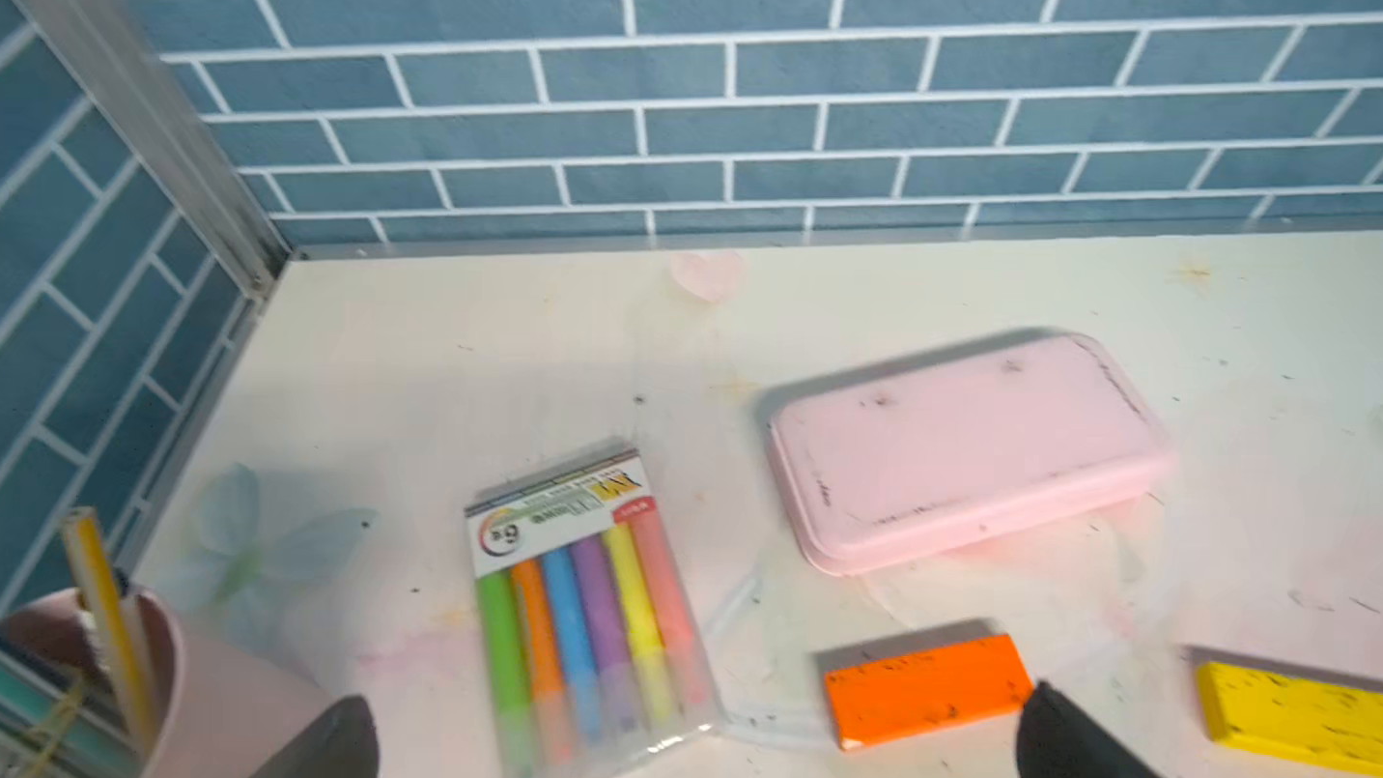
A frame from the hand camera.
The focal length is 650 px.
The overall length of the orange block at [899, 697] works out to 8.8 centimetres.
Measured end to end, the pink case is approximately 20.1 centimetres.
The real-world distance between the yellow block at [1349, 730] and the pink case at [944, 455] is approximately 18.7 centimetres.
